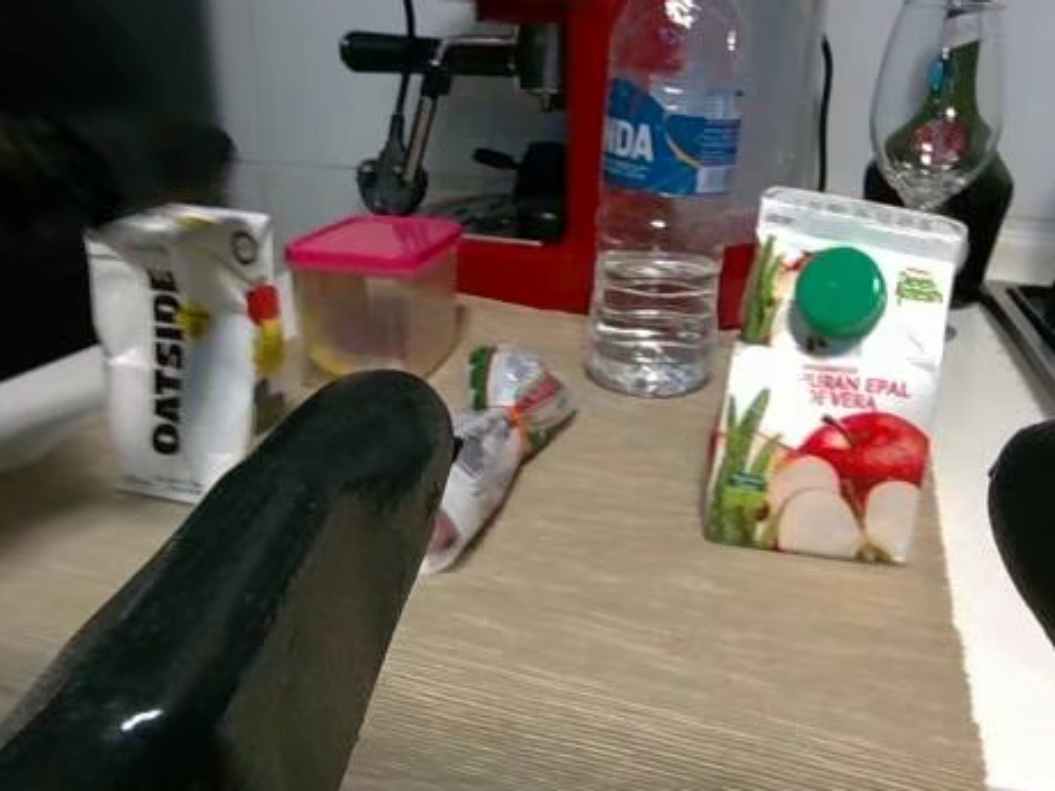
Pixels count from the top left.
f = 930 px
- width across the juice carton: 0.065 meters
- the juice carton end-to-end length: 0.117 meters
